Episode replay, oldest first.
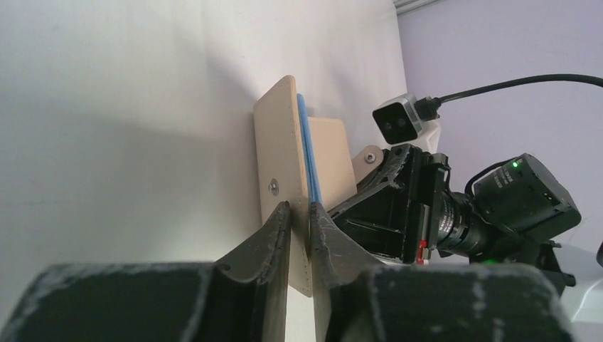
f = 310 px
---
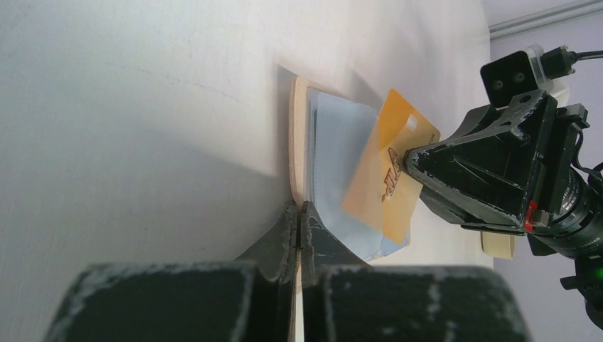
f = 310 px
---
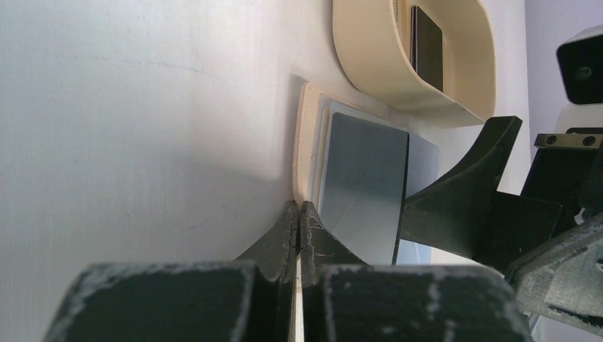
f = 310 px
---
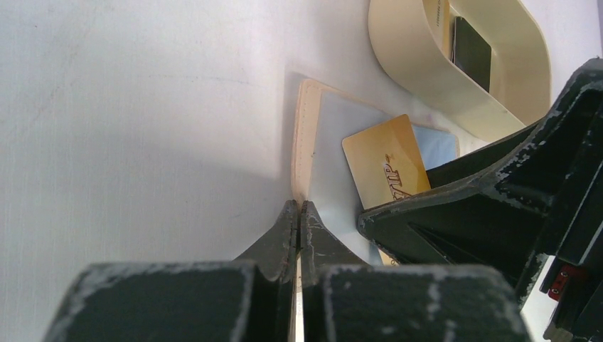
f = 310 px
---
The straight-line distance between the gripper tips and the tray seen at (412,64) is 10.9 cm.
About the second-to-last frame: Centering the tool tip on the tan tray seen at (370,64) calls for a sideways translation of 4.0 cm to the right.
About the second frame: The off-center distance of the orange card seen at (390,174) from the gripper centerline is 5.7 cm to the right.
